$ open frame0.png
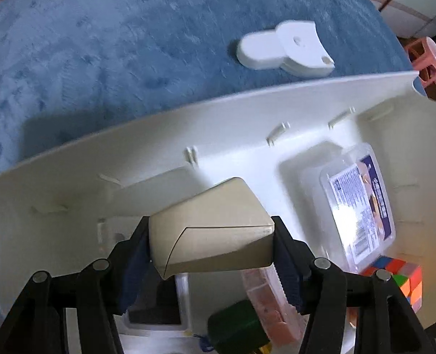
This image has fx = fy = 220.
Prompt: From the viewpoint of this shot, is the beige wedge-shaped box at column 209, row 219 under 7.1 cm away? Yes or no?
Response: No.

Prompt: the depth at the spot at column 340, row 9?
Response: Approx. 19.0 cm.

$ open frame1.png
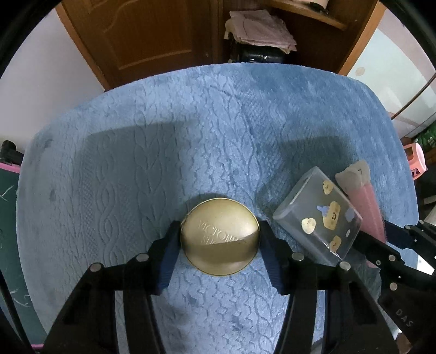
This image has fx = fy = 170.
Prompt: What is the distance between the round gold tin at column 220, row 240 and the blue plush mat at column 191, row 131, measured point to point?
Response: Approx. 9.3 cm.

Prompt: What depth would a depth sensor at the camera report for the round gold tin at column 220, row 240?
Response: Approx. 10.5 cm.

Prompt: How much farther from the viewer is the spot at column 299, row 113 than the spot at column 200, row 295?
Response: Approx. 3.8 cm.

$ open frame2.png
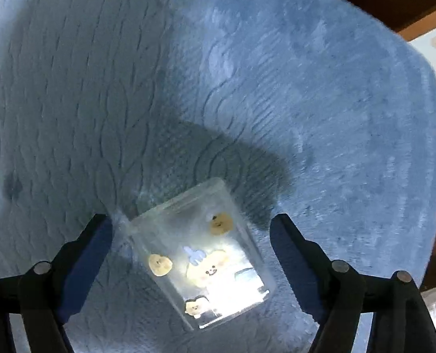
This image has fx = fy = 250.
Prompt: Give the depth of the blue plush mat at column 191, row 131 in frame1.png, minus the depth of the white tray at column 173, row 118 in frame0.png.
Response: 6.1 cm.

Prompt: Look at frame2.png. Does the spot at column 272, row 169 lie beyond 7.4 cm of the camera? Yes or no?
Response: Yes.

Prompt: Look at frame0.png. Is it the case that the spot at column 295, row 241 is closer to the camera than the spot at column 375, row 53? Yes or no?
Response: Yes.

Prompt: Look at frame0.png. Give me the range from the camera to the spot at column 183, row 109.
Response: Approx. 7.4 cm.

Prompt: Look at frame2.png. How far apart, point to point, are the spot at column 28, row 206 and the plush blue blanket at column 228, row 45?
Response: Approx. 14.3 cm.

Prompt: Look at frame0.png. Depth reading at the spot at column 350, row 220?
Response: Approx. 13.1 cm.

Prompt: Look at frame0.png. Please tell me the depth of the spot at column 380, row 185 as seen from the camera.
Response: Approx. 13.6 cm.

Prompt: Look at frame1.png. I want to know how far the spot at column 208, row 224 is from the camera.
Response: Approx. 10.7 cm.

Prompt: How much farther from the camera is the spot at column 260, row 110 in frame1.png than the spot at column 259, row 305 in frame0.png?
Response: 2.2 cm.

